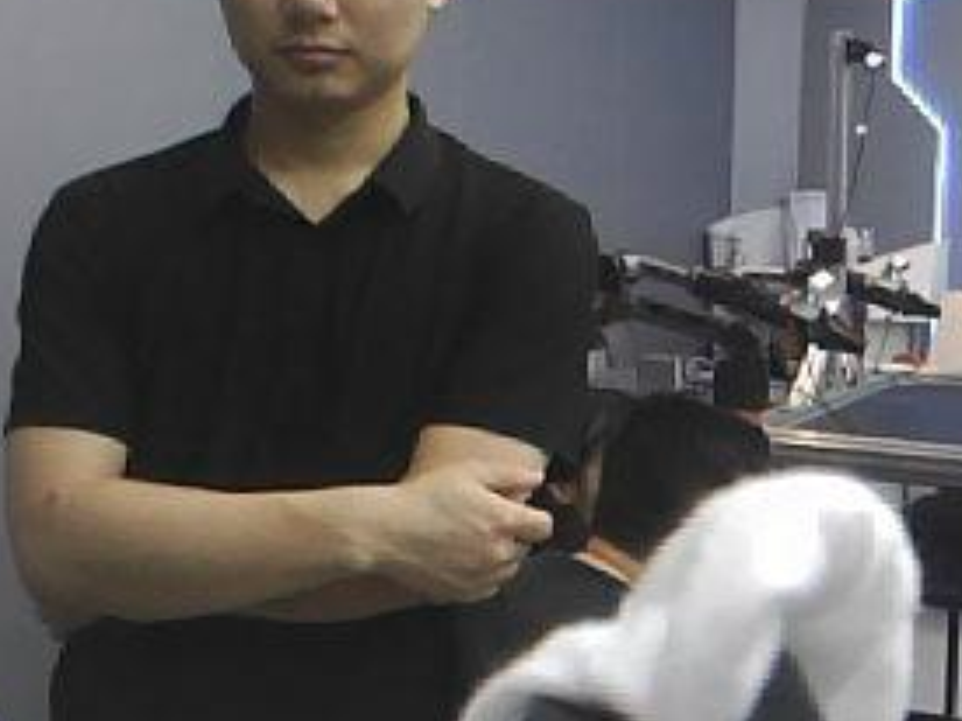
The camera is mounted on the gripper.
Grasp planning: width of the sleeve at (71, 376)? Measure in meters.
0.072 meters

